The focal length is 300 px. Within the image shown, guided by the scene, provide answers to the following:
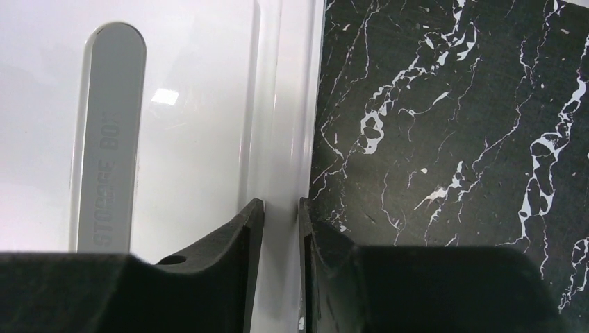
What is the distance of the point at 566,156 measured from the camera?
10.80 inches

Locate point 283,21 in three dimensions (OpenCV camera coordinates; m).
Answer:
(-0.006, -0.074, 0.151)

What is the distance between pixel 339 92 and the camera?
30.4 cm

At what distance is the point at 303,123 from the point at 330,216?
170 mm

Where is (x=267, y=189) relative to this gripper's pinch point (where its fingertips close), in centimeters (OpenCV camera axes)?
(-0.6, -0.8, 0.3)

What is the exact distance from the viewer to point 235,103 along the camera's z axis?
6.19 inches

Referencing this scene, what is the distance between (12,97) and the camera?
0.166m

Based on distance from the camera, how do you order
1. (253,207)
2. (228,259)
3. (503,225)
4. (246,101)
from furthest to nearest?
(503,225)
(246,101)
(253,207)
(228,259)

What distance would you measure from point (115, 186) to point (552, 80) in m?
0.369

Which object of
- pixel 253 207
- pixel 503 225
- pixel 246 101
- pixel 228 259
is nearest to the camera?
pixel 228 259

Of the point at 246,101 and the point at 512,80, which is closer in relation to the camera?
the point at 246,101

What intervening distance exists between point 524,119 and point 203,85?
291 millimetres

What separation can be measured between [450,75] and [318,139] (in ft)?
0.465

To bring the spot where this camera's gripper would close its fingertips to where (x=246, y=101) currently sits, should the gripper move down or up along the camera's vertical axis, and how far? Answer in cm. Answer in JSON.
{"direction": "up", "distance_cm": 5.3}

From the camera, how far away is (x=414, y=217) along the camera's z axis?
0.290 meters

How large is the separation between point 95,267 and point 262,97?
131 millimetres

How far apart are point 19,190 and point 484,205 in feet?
1.160

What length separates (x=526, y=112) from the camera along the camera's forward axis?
28.0 centimetres

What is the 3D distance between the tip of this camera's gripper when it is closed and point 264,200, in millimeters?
9

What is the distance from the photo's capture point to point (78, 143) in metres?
0.164

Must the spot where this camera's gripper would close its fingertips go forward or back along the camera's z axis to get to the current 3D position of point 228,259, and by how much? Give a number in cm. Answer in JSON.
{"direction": "back", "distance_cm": 7.0}

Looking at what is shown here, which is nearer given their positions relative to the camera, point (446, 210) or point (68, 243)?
point (68, 243)

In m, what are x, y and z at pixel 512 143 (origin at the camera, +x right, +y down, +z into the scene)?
(0.205, -0.025, 0.281)

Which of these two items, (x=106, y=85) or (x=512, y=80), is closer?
(x=106, y=85)

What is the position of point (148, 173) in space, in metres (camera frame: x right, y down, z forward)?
(-0.079, 0.002, 0.161)

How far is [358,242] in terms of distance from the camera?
29.7 cm

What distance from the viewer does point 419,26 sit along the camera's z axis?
0.295 meters
